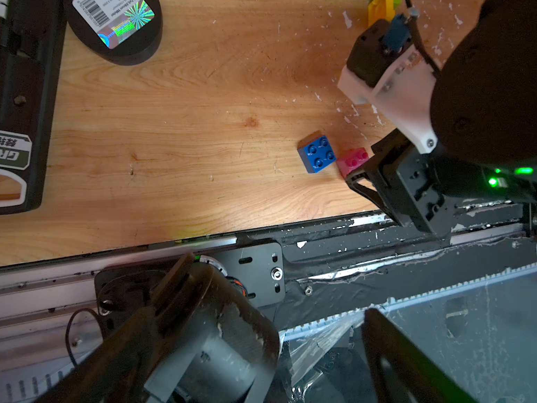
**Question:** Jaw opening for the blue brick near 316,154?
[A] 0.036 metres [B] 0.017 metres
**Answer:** A

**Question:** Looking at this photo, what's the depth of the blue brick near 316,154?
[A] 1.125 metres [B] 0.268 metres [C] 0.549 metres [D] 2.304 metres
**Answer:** B

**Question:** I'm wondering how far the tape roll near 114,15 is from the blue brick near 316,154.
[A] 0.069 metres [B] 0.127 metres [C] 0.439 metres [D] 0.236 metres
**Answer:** D

